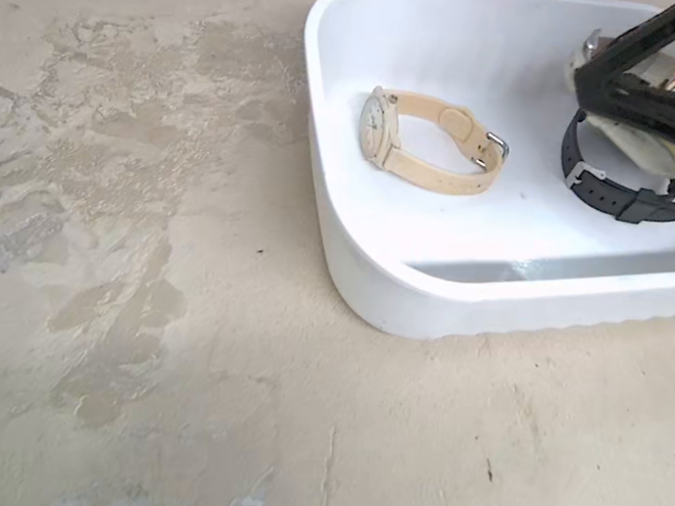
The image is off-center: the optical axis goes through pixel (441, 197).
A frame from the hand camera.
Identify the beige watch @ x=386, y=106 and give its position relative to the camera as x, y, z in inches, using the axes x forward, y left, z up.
(11.8, 0.6, 1.5)

